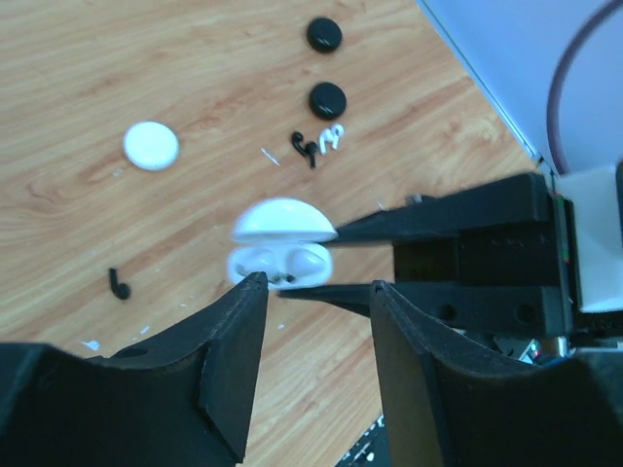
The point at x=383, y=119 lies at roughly 20 inches from the camera.
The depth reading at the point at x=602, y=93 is 22 inches.
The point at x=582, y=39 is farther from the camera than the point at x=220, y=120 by 5 inches.
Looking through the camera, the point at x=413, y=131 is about 20 inches away.
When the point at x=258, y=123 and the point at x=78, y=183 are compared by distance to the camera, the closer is the point at x=78, y=183.
